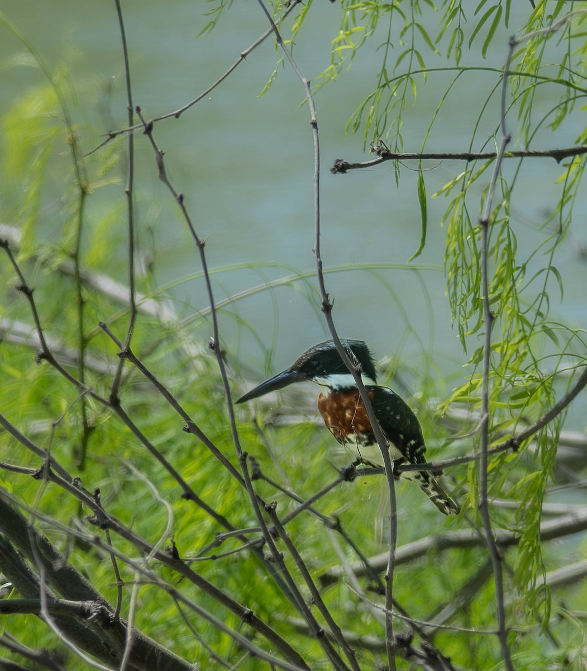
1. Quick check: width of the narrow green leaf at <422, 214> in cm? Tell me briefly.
The narrow green leaf at <422, 214> is approximately 0.4 cm in width.
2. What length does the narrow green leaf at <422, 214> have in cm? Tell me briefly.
The length of the narrow green leaf at <422, 214> is about 5.0 cm.
